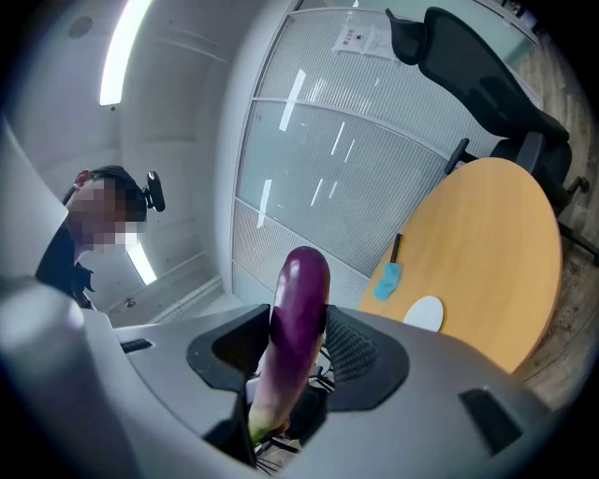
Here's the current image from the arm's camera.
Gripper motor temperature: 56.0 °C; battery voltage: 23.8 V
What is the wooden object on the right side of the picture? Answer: A round-edged table
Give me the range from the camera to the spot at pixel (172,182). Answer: Approximately 1.81 meters.
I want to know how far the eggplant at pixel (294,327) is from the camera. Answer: Approximately 0.09 meters.
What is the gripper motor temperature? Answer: 56.0 °C
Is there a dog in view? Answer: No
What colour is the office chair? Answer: Black
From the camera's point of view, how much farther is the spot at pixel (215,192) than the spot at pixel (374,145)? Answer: Approximately 1.03 meters.
